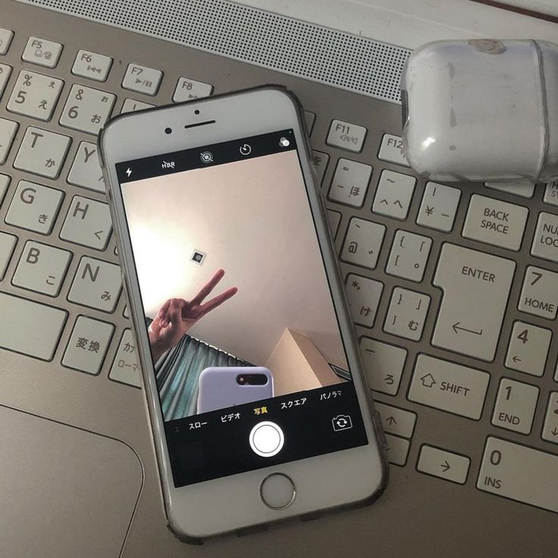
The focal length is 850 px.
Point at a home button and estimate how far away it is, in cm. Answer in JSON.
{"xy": [277, 491], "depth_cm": 26.2}
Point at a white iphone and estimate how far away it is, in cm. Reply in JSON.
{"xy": [239, 314], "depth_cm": 27.4}
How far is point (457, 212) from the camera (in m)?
0.276
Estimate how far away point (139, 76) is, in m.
0.287
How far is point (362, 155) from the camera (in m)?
0.281
